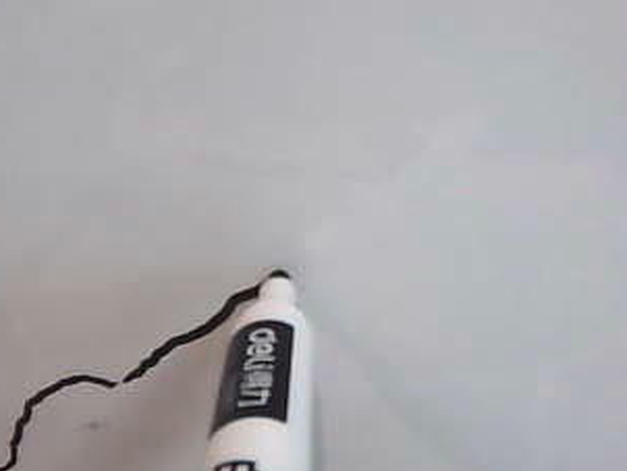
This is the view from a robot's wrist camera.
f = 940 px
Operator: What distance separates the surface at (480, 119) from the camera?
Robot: 161 mm
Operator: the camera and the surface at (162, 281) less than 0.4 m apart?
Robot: yes
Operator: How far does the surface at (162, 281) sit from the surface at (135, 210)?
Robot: 16 mm
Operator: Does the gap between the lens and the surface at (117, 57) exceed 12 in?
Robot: no
